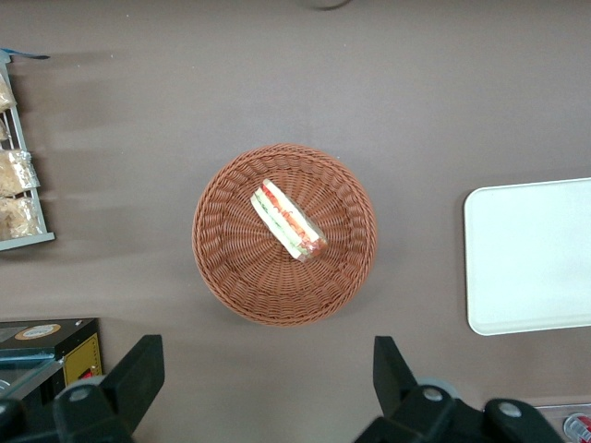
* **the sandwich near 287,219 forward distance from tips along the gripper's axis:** 14.2 in
